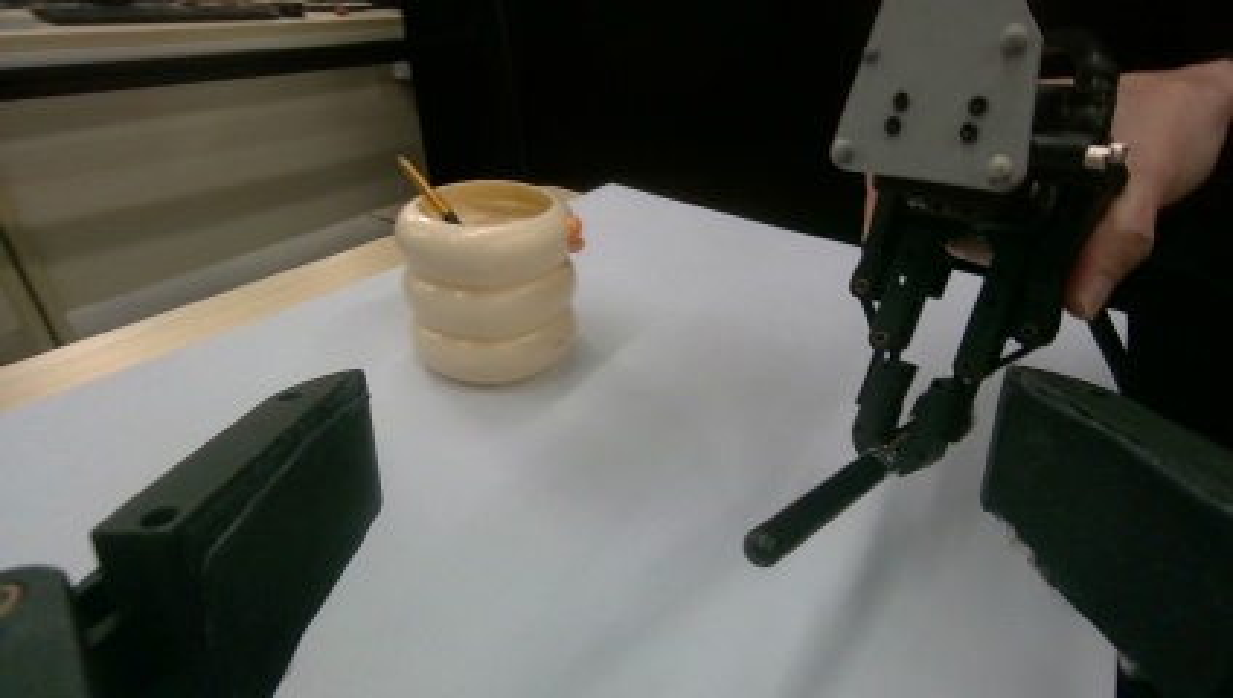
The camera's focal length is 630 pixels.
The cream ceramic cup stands 98 mm high.
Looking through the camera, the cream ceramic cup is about 346 mm away.
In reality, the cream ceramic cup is 96 mm wide.
